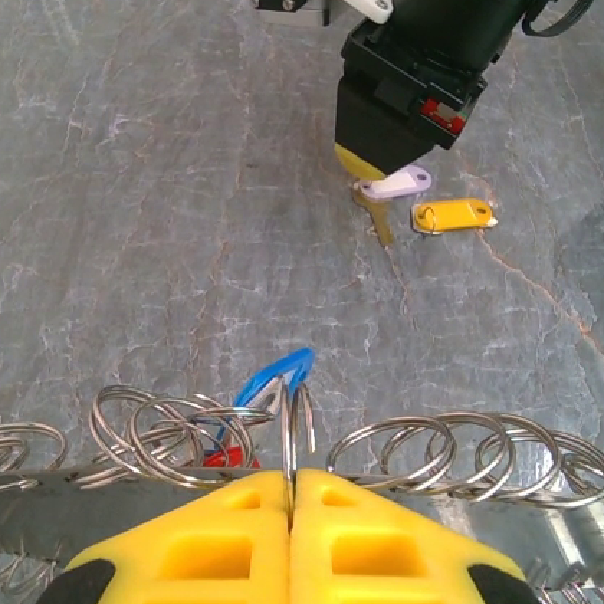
<question>Moving forward 20 cm along where it's aimed, does the hand stay short of the yellow key @ (455, 214)?</question>
<answer>yes</answer>
<question>How far to the side of the end effector does the yellow key @ (455, 214) lie?</question>
<answer>right: 10.1 cm</answer>
